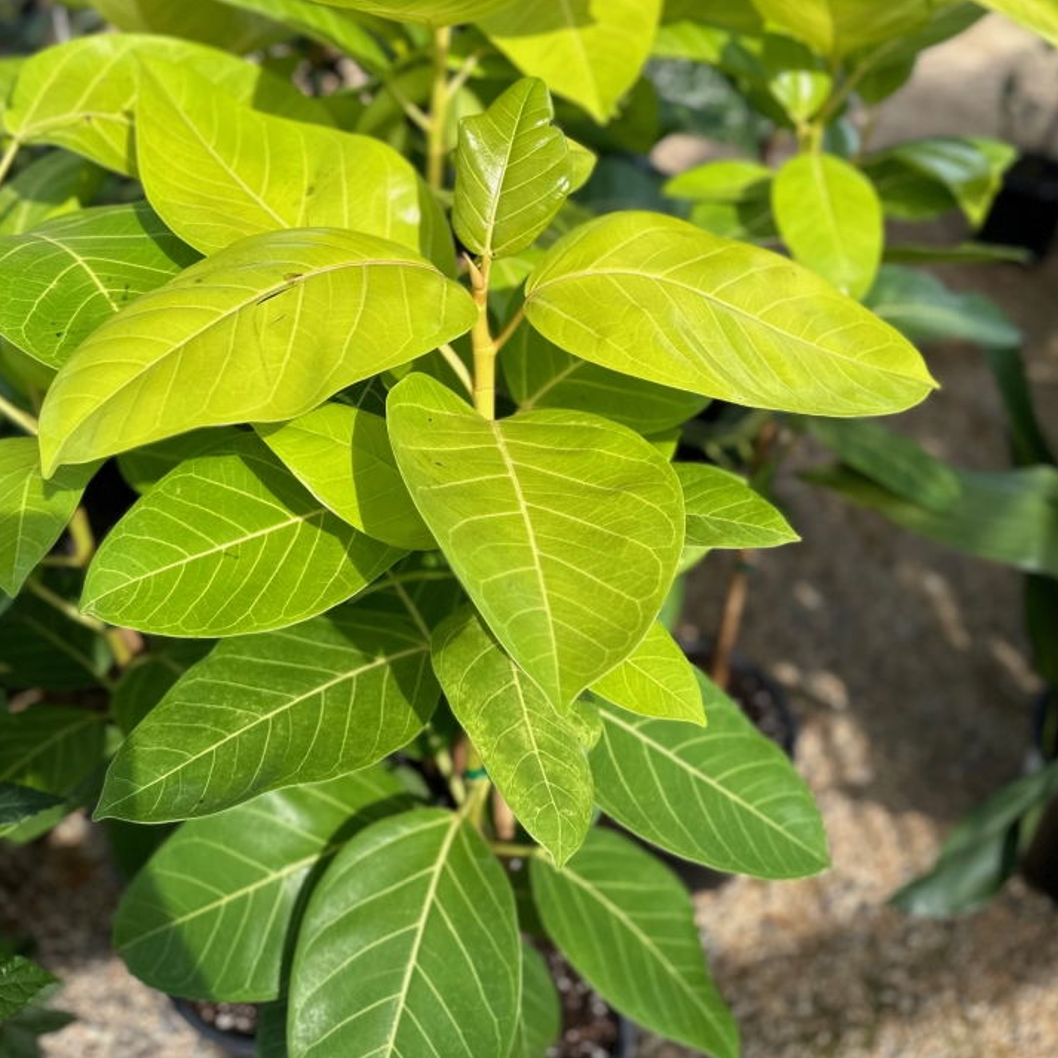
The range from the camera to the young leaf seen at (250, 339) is 21.7 in.
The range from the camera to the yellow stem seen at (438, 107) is 31.9 in.
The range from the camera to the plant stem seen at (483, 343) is 24.5 in.
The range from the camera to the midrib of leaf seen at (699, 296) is 23.7 in.
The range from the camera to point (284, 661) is 26.0 in.
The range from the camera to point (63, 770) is 31.9 in.
